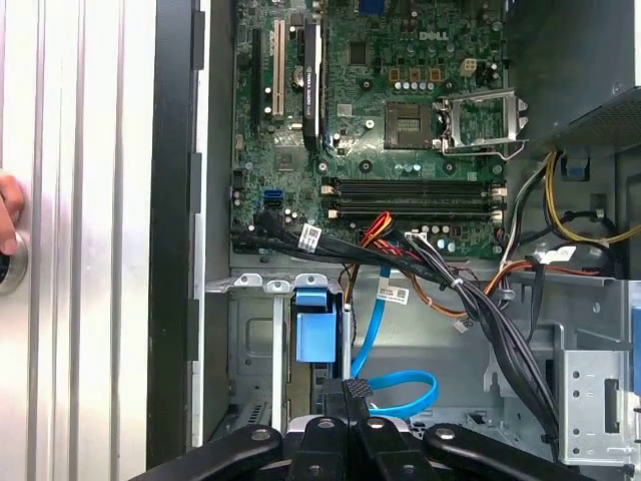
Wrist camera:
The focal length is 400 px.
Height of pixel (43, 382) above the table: 0 mm
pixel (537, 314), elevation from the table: 89 mm
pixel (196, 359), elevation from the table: 169 mm
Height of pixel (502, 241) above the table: 21 mm
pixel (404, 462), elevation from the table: 282 mm
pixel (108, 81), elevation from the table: 0 mm
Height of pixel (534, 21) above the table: 48 mm
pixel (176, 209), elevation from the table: 175 mm
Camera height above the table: 374 mm
